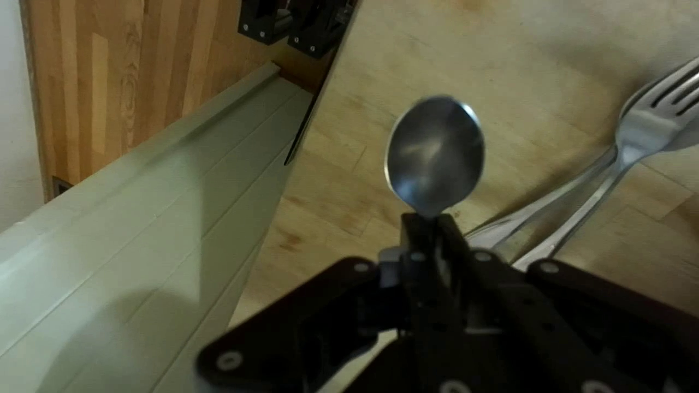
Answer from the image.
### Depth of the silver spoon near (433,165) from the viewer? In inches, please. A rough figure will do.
6 inches

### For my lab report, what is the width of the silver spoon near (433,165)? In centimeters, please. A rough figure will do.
4 centimeters

